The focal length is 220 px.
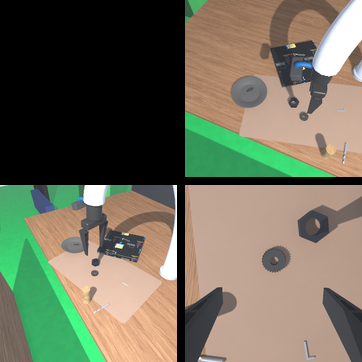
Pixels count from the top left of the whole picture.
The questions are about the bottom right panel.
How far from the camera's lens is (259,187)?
29.5 centimetres

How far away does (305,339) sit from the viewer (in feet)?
1.168

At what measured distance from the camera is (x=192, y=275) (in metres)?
0.325

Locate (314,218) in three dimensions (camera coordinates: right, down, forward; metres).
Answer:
(0.058, -0.079, 0.308)

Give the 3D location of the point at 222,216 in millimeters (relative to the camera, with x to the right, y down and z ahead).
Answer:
(-72, -81, 304)

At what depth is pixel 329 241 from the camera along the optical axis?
31.6 cm

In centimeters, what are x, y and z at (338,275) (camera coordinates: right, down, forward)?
(10.0, 0.4, 33.0)

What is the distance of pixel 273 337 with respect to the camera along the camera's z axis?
354 millimetres

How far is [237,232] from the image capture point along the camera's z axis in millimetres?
310

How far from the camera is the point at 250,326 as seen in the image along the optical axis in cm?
34.8

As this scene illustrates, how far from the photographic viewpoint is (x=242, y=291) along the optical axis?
332 millimetres

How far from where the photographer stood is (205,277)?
32.6cm
